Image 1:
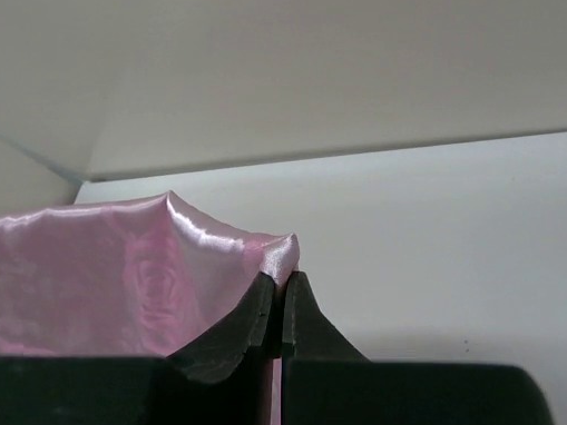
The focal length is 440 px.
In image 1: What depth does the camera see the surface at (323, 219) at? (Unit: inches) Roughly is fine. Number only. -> 26
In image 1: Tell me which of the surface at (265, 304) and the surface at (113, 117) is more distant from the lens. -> surface at (113, 117)
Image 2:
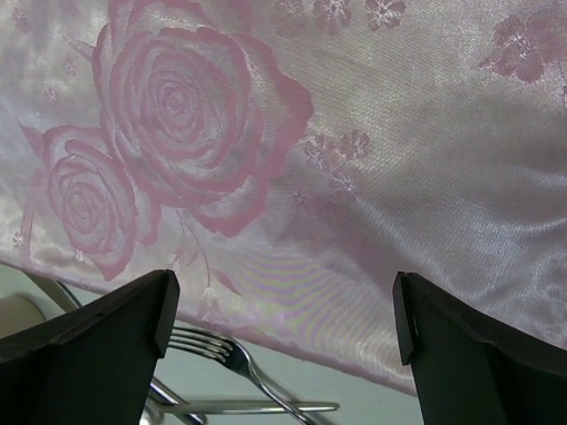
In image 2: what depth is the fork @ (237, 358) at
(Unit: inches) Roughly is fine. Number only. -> 12
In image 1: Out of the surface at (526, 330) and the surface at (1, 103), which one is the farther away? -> surface at (1, 103)
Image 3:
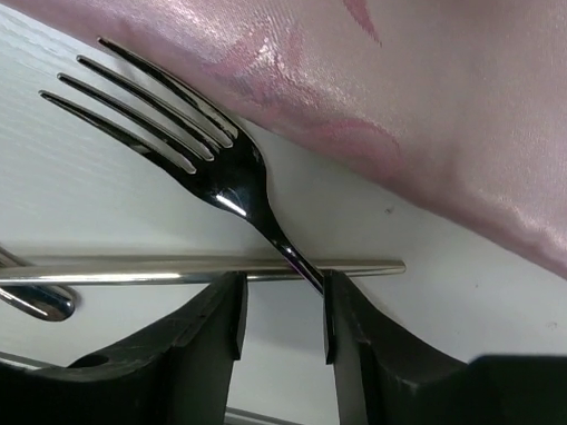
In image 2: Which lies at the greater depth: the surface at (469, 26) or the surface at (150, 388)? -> surface at (150, 388)
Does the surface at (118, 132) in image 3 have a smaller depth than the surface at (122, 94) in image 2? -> yes
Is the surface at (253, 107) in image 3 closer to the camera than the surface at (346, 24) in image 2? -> yes
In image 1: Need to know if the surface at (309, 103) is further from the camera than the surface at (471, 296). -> yes
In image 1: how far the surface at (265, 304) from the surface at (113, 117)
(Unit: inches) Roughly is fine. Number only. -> 27
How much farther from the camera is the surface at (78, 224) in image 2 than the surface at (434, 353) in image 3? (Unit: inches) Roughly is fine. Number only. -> 9
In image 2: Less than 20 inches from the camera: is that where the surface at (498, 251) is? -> yes
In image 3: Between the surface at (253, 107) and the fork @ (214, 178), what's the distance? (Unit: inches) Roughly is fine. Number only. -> 1
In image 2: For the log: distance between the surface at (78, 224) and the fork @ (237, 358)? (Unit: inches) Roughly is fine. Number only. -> 6
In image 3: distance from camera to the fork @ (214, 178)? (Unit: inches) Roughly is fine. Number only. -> 5
